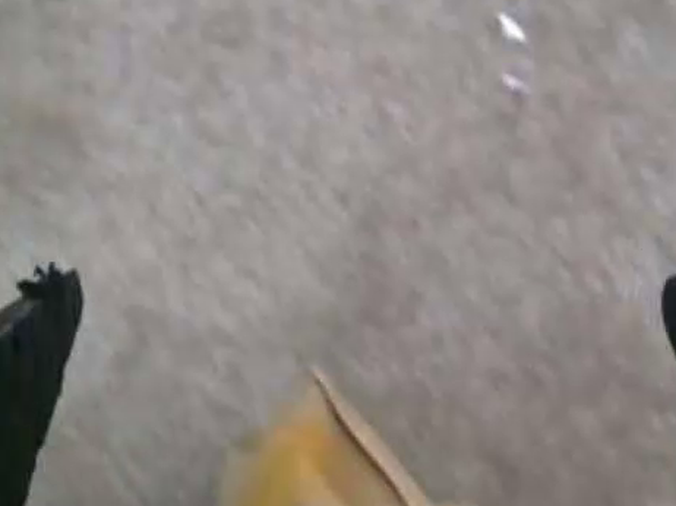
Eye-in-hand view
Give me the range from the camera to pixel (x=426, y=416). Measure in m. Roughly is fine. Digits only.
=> 0.17
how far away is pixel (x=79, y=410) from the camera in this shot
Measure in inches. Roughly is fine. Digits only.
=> 7
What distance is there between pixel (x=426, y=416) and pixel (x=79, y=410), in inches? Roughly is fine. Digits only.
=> 3
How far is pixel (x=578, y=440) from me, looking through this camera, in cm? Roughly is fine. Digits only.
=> 17
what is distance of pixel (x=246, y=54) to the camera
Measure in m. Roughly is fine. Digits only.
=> 0.24
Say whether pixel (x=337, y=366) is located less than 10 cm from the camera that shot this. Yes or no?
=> No.
